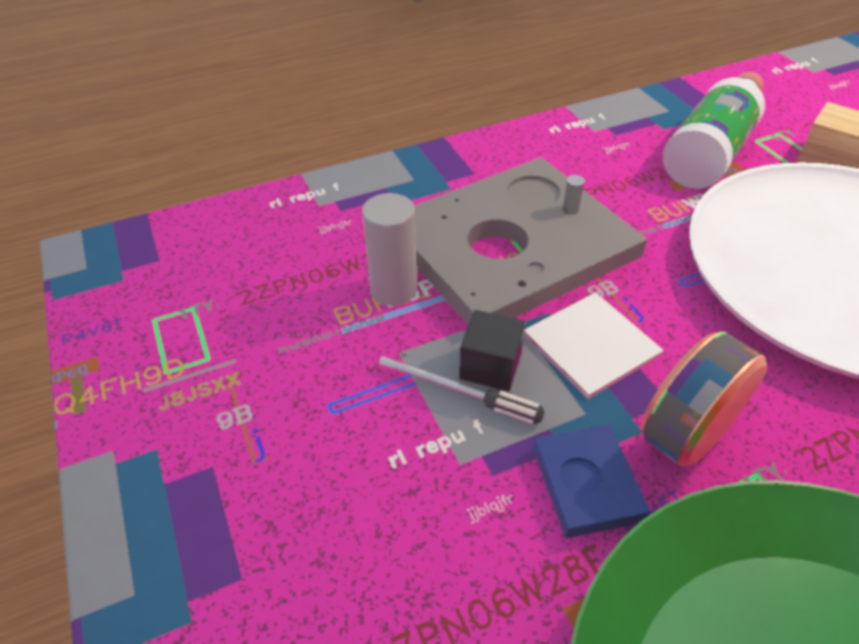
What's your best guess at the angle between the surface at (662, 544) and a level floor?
Approximately 38 degrees
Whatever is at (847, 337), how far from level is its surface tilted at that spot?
Approximately 0 degrees
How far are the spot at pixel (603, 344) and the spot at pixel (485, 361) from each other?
Approximately 101 mm
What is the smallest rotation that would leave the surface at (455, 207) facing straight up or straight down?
Approximately 1 degree
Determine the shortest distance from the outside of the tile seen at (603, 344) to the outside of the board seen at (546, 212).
Approximately 16 mm
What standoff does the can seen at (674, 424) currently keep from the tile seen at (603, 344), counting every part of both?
Approximately 40 mm
